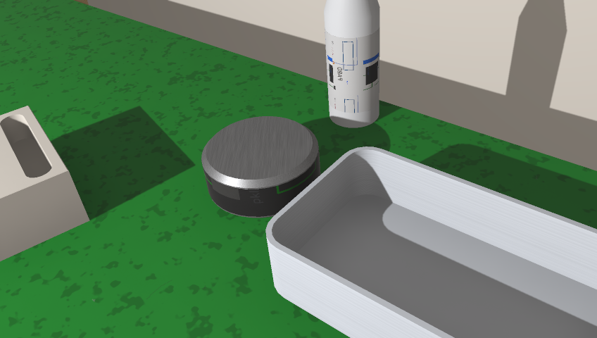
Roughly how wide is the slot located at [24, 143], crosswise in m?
0.018
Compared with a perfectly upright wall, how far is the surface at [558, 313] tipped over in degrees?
90
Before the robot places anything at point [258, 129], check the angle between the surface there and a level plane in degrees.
0
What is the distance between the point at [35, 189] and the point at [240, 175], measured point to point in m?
0.136
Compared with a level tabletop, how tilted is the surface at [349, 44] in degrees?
90
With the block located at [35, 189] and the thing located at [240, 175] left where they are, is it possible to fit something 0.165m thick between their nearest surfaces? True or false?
false
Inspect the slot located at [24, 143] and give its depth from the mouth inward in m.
0.023
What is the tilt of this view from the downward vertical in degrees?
52
